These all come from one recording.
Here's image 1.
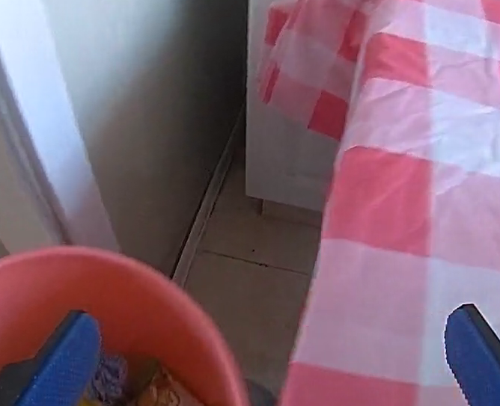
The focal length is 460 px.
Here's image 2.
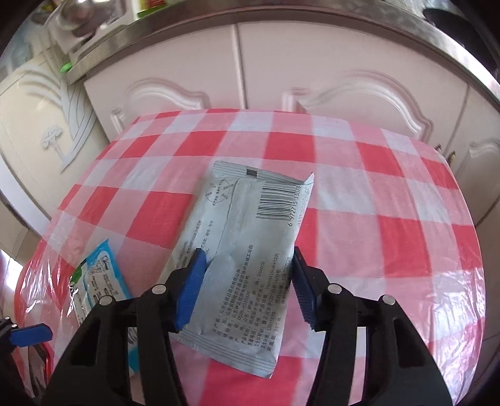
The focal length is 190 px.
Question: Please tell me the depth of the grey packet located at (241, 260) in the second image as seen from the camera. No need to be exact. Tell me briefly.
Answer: The camera is 118 millimeters from the grey packet located at (241, 260) in the second image.

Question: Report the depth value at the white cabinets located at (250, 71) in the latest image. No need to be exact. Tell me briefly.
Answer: I'd estimate 240 millimeters.

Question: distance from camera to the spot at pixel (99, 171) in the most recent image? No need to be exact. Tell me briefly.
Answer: About 233 millimeters from the camera.

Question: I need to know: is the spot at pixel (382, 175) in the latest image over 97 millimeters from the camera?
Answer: Yes.

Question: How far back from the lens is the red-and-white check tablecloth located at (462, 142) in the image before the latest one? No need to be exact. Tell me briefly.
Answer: That's 229 millimeters.

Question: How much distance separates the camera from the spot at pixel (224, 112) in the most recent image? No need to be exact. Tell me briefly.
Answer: About 281 millimeters from the camera.

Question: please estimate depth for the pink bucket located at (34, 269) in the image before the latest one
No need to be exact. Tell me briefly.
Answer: Depth: 262 millimeters.

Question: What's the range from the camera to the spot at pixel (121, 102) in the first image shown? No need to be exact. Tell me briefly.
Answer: Close to 480 millimeters.

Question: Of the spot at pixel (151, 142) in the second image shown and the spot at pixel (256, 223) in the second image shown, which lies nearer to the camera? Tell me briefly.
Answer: The spot at pixel (256, 223) in the second image shown is closer.

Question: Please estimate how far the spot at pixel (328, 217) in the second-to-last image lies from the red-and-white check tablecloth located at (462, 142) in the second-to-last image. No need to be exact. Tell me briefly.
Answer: Looks like 91 millimeters.

